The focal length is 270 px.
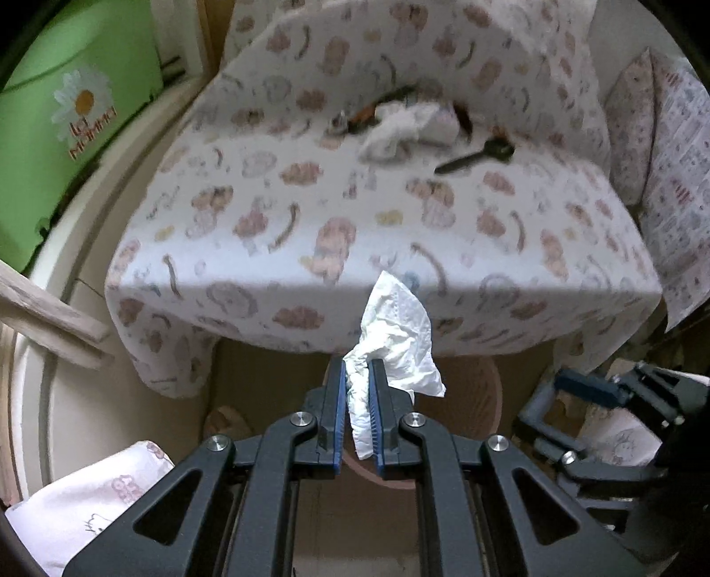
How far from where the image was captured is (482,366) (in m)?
0.354

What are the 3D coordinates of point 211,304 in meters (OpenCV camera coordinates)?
(-0.093, 0.006, 0.162)

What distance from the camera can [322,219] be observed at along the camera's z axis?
6.80 inches

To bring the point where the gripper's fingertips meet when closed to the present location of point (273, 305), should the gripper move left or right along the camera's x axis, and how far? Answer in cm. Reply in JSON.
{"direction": "left", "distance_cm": 4.9}

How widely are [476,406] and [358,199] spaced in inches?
13.54

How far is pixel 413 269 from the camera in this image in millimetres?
157

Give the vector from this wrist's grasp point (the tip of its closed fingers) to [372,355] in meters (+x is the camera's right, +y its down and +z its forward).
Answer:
(0.009, -0.009, -0.014)

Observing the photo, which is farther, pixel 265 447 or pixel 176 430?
pixel 176 430

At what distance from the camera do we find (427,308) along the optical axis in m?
0.168

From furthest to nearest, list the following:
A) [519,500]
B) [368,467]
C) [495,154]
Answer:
[368,467] > [495,154] > [519,500]

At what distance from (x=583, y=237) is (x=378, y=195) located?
7.68 inches

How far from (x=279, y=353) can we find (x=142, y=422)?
0.325 m

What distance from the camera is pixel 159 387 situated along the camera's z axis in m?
0.261

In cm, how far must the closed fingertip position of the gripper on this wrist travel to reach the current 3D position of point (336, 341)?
8.1

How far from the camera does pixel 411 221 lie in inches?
6.86

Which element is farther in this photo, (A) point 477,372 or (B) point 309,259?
(A) point 477,372

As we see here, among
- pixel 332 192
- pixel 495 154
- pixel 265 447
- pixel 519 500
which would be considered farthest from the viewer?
pixel 495 154

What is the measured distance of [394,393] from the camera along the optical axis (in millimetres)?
94

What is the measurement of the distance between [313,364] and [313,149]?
0.430 m

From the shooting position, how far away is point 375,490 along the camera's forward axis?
1.447 ft

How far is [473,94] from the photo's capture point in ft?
0.743

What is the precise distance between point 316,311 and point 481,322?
0.125 m

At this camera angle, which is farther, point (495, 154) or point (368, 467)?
point (368, 467)

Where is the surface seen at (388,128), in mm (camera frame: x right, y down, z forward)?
(28, -133, 187)

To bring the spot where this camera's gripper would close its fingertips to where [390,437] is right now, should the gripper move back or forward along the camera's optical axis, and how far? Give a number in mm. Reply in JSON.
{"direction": "back", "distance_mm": 58}

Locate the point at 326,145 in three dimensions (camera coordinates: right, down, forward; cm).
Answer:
(-2.4, -13.2, 21.3)

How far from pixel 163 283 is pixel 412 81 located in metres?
0.306
